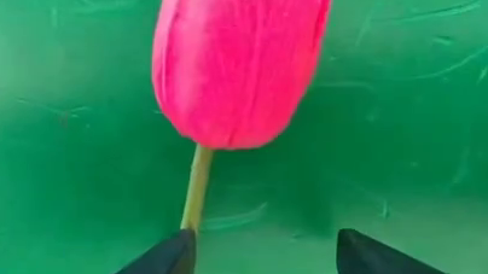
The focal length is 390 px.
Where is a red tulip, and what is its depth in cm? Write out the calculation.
Location: (239, 47)
Edge pixels: (152, 75), (296, 108)
Size in the image = √((296 - 152)² + (108 - 75)²) = 148 px
Physical size ≈ 3.2 cm
Distance = focal length · physical size / size in the image = 390 · 3.2 / 148 = 8.4 cm
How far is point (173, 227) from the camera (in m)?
0.11
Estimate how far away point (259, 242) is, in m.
0.11
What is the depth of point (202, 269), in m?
0.12
